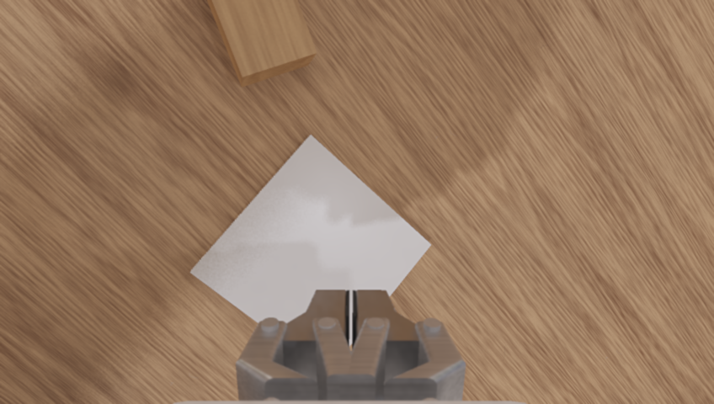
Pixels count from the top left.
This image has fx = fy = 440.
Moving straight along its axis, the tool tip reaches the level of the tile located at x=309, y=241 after 0.061 m.
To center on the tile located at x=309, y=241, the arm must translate left.
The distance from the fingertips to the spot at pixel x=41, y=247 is 0.130 m.
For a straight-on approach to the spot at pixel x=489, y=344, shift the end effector 0.073 m right and 0.063 m down.
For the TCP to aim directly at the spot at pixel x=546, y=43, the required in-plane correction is 0.102 m right and 0.088 m up.
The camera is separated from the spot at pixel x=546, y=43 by 0.230 m.
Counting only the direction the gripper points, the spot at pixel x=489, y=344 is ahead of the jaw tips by 0.074 m.
